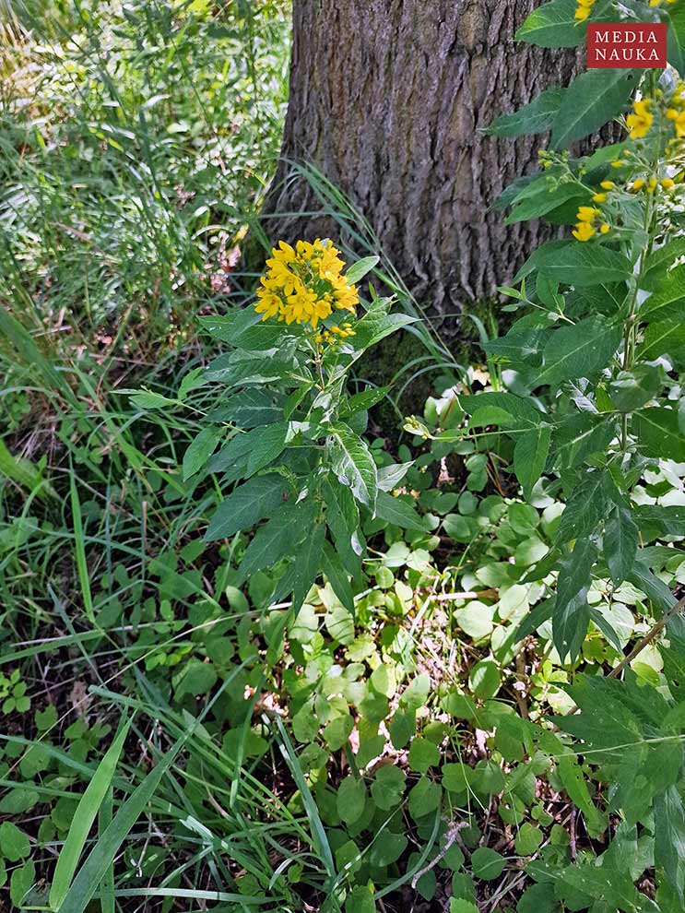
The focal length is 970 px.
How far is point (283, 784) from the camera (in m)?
1.101
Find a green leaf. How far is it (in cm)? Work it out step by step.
Location: (86, 820)
Opposite edges: (51, 907), (126, 720)
Apparent span = √((126 − 51)² + (907 − 720)²) = 201 px
Actual span ≈ 17.3 cm
Distance from the camera = focal length × actual span ÷ apparent span = 970 × 17.3 ÷ 201 = 83.5 cm
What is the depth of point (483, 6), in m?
1.102
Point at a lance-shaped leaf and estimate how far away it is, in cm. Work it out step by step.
Location: (572, 599)
Opposite edges: (563, 660), (582, 539)
Apparent span = √((582 − 563)² + (660 − 539)²) = 122 px
Actual span ≈ 11.5 cm
Distance from the camera = focal length × actual span ÷ apparent span = 970 × 11.5 ÷ 122 = 91.4 cm
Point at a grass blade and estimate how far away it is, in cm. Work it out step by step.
Location: (308, 803)
Opposite edges: (277, 717), (334, 881)
Apparent span = √((334 − 277)² + (881 − 717)²) = 174 px
Actual span ≈ 17.4 cm
Distance from the camera = focal length × actual span ÷ apparent span = 970 × 17.4 ÷ 174 = 97.0 cm
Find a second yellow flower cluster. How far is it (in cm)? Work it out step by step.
Location: (305, 284)
Opposite edges: (258, 290), (353, 285)
Apparent span = √((353 − 258)² + (290 − 285)²) = 95 px
Actual span ≈ 8.4 cm
Distance from the camera = focal length × actual span ÷ apparent span = 970 × 8.4 ÷ 95 = 85.8 cm
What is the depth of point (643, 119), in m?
0.723
